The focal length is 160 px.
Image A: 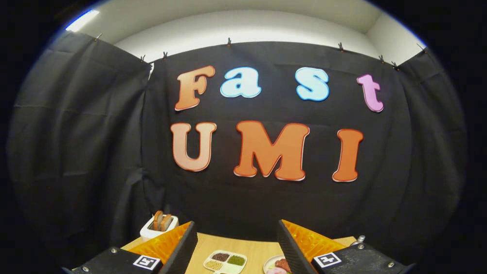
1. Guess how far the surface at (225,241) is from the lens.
64.7 centimetres.
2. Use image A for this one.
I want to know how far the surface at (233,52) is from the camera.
92.1 centimetres.
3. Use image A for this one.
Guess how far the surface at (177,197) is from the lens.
92.5 centimetres.
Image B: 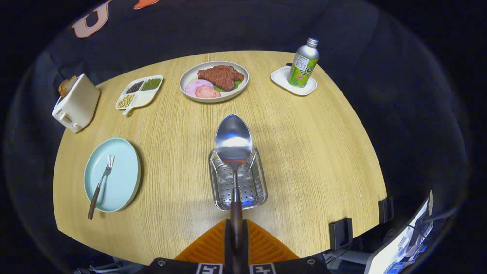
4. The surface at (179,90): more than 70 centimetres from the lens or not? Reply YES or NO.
NO.
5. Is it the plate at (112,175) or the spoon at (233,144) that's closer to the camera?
The spoon.
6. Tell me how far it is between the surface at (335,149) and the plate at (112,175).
57.8 centimetres.
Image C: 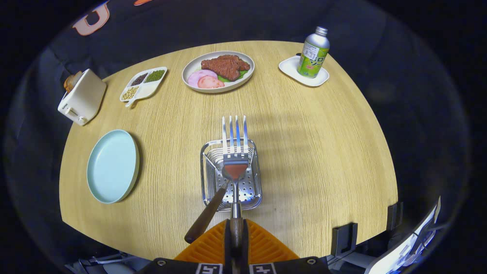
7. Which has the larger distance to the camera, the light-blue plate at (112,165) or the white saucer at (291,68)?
The white saucer.
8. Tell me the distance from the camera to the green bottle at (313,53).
32.5 centimetres.
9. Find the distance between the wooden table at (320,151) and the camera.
31.4 centimetres.
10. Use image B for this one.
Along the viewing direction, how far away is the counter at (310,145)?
36.1 centimetres.
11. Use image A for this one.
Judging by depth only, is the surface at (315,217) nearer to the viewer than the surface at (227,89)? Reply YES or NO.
YES.
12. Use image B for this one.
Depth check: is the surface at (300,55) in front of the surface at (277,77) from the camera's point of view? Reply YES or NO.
YES.
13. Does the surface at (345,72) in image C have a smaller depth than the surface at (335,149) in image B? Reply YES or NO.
NO.
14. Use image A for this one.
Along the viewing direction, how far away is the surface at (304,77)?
80.2 centimetres.
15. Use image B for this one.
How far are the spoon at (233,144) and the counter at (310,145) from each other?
26.0 centimetres.
